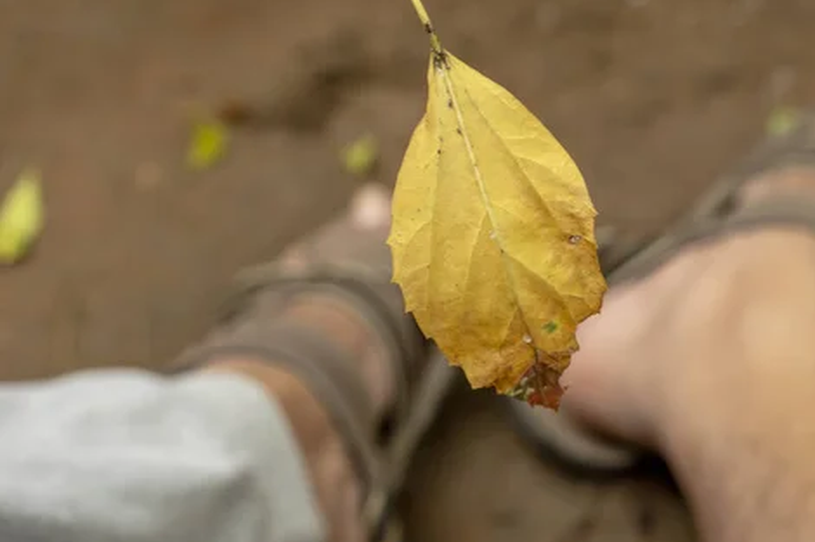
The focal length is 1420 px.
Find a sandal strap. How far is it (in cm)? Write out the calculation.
Pixel: (312, 374)
Opposite edges: (236, 329), (378, 461)
Span in the image = sqrt((378 - 236)^2 + (461 - 329)^2) = 194 px
Actual span ≈ 8.4 cm
Distance = focal length * actual span / span in the image = 1420 * 8.4 / 194 = 61.5 cm
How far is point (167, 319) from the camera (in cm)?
72.9
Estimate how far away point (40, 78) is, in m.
0.806
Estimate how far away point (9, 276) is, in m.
0.744
